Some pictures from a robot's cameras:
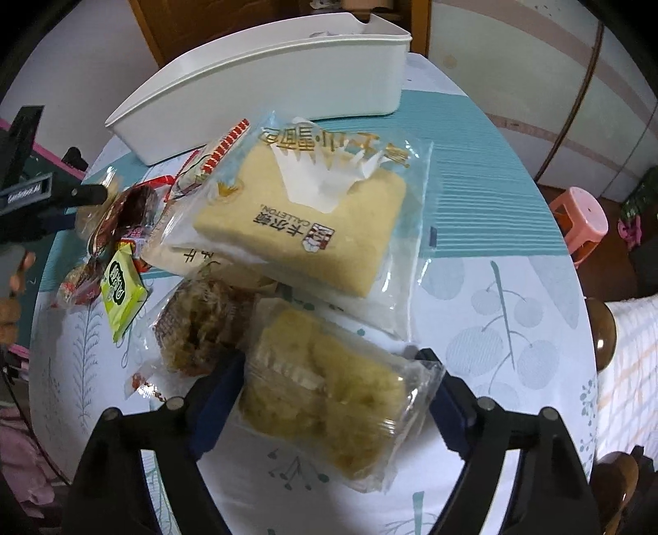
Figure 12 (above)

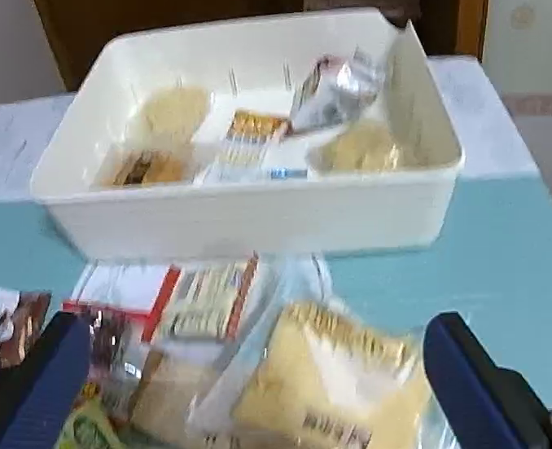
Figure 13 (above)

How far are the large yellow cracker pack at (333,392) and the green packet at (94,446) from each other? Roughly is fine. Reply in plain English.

I'd say 6 inches.

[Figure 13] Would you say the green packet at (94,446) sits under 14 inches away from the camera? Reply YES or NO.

YES

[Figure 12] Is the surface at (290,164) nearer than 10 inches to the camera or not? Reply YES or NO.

YES

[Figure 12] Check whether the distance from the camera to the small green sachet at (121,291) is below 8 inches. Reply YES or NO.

YES

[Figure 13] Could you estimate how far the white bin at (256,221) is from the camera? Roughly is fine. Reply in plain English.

It's roughly 13 inches from the lens.

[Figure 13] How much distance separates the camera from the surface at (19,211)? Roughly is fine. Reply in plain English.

The surface at (19,211) sits about 18 inches away.

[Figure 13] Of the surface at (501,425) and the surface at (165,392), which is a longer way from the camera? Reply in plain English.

The surface at (165,392).

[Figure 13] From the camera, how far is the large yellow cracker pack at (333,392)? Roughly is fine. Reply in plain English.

Looks like 11 inches.

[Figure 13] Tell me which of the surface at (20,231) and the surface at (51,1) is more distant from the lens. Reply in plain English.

The surface at (51,1) is the farther one.

